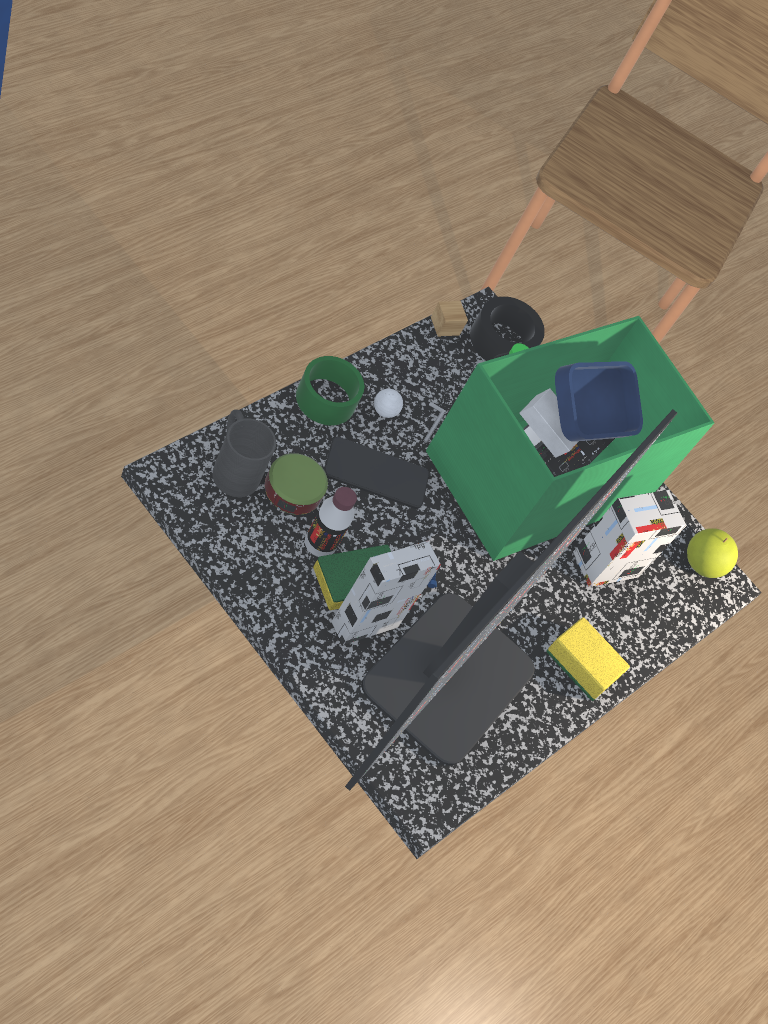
- Checking: how far is the bottle at pixel (331,522) from my camera right now?
(1) 2.0 meters (2) 3.3 meters
- (1)
- I'd like the distance from the camera to the box at pixel (547,422).
(1) 3.3 meters (2) 1.3 meters (3) 5.1 meters (4) 2.1 meters
- (4)
- 0.07 meters wide hole, the bottle at pixel (331,522) pass or not
(1) No (2) Yes
- (2)
